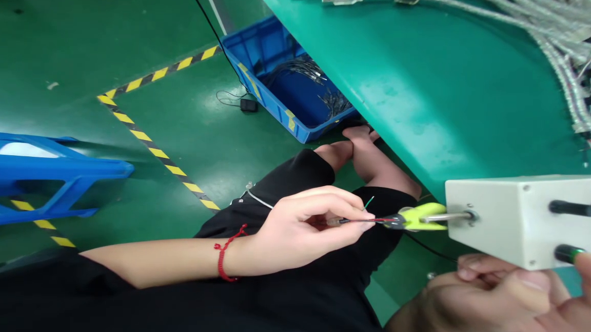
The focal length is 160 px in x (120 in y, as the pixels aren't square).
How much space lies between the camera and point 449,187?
16.9 cm

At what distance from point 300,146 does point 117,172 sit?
3.240ft

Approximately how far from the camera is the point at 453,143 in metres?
0.181

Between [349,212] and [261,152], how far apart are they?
0.840m

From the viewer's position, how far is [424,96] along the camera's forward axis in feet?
0.598

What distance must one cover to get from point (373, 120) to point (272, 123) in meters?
0.808

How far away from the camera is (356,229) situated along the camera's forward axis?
136mm

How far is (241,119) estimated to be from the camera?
2.986ft

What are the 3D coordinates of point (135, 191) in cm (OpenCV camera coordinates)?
(-86.0, 18.7, 90.4)

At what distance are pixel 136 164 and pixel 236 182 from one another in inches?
20.56

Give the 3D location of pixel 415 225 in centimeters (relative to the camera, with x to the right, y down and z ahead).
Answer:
(10.9, 7.2, 13.7)

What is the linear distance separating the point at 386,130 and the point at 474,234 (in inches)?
6.41

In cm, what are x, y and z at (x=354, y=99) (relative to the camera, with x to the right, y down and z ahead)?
(6.5, -9.6, 18.1)

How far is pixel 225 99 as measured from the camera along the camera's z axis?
903 millimetres

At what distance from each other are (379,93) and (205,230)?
15.39 inches

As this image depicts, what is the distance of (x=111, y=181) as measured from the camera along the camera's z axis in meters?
0.904

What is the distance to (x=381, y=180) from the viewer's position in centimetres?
48.2

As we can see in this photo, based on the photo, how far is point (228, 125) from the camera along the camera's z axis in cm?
91.2
